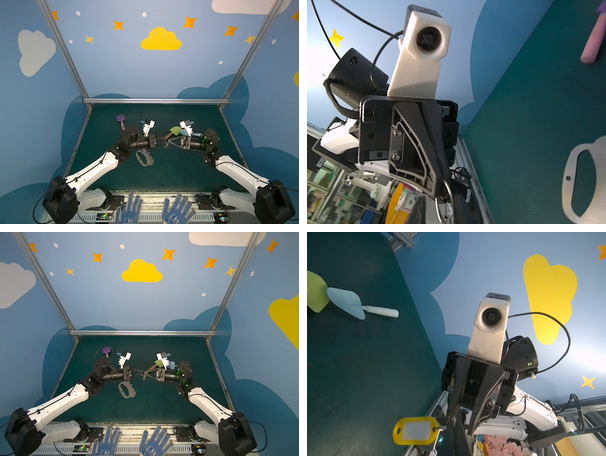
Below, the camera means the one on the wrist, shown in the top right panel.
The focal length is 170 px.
Of the pair the point at 370,111 and the point at 532,69, the one farther out is the point at 532,69.
The vector from the point at 316,71 to the point at 463,8 has a length of 619 millimeters.
The picture puts the point at 463,8 at a depth of 650 millimeters.
The actual distance between the point at 513,113 and the point at 532,69 is close to 146 millimeters.
The distance of the point at 346,24 from the point at 482,141 is about 639 millimeters.
The depth of the point at 482,141 is 614 millimeters.
